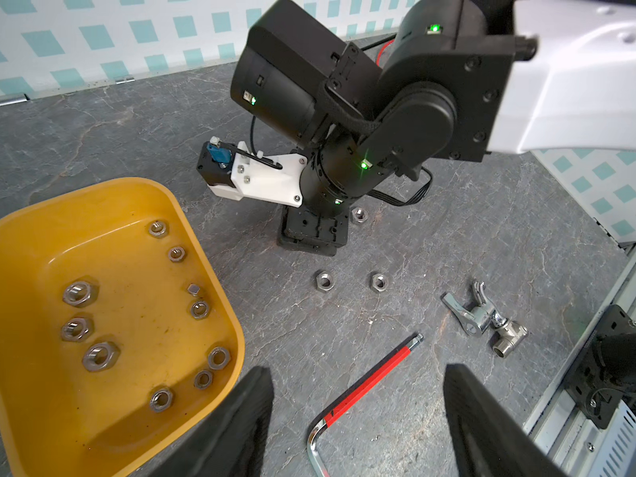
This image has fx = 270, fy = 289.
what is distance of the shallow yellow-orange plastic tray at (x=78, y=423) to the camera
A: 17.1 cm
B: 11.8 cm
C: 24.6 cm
C
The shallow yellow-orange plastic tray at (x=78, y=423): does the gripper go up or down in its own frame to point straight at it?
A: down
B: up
A
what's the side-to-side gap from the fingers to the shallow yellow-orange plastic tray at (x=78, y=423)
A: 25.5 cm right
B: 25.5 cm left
B
